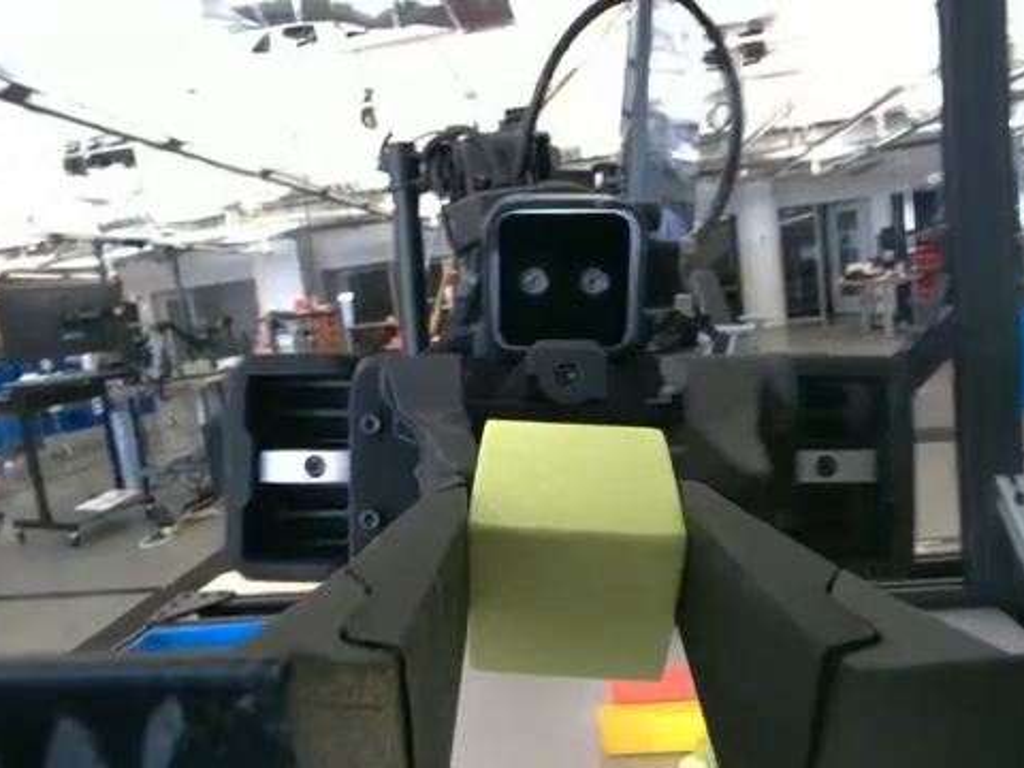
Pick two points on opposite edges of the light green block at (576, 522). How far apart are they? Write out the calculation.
True size ≈ 3.7 cm
Edge pixels: (569, 674), (582, 425)
Apparent size = √((582 − 569)² + (674 − 425)²) = 249 px
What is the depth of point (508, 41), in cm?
426.3
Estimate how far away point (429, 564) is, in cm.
7.6
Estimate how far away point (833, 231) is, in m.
5.058
